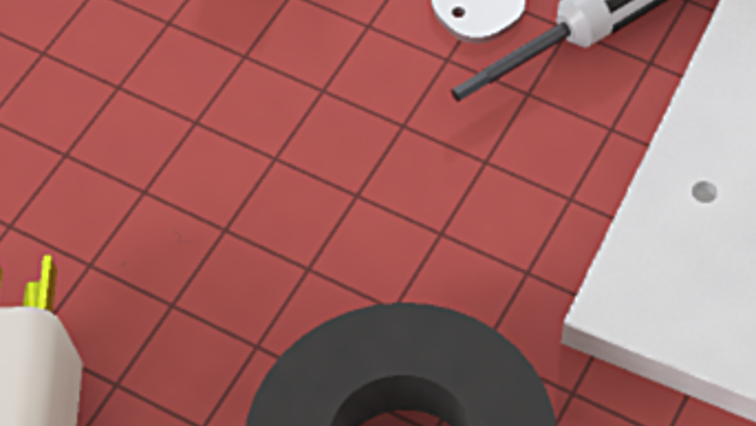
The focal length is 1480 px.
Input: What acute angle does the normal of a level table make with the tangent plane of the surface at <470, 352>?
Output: About 90°.
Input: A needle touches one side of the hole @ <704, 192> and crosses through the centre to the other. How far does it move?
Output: About 0.6cm.
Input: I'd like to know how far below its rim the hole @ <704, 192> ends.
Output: About 0.4cm.
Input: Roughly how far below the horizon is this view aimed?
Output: About 58°.
